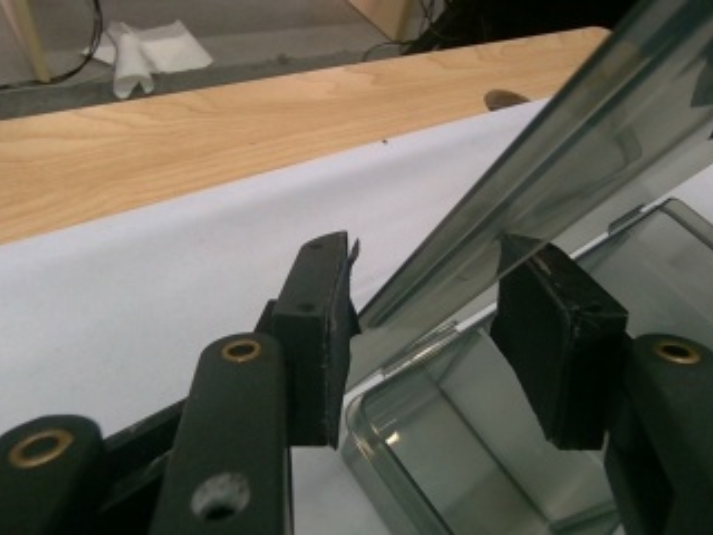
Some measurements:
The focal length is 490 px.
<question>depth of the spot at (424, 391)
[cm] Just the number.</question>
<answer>18.1</answer>
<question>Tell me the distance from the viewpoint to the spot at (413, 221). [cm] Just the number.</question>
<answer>23.8</answer>
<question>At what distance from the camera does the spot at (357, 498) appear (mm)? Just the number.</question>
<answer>155</answer>
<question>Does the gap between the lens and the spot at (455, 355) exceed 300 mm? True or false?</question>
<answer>False.</answer>
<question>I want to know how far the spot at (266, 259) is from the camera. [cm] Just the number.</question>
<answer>20.6</answer>
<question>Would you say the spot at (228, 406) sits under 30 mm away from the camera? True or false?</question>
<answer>False.</answer>
